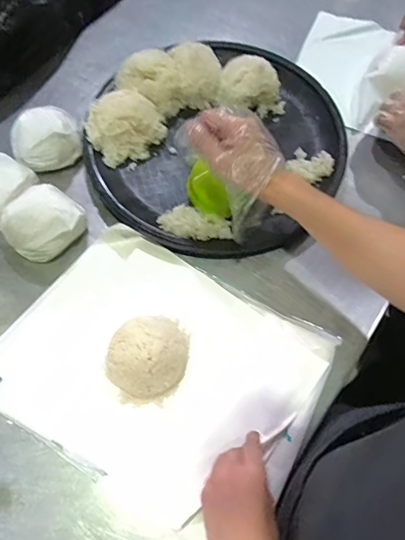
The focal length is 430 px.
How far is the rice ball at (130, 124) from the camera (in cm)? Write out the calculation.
Endpoints: (100, 97), (146, 159)
Real span: about 10.2 cm
Span in the image = sqrt((146 - 100)^2 + (159 - 97)^2) = 77 px
Depth = focal length * real span / span in the image = 430 * 10.2 / 77 = 57.0 cm
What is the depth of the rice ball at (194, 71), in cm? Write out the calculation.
Endpoints: (188, 41), (209, 107)
Real span: about 9.6 cm
Span in the image = sqrt((209 - 188)^2 + (107 - 41)^2) = 69 px
Depth = focal length * real span / span in the image = 430 * 9.6 / 69 = 59.8 cm
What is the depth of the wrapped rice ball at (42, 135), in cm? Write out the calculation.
Endpoints: (10, 140), (82, 140)
Real span: about 9.2 cm
Span in the image = 82 - 10 = 72 px
Depth = focal length * real span / span in the image = 430 * 9.2 / 72 = 54.9 cm
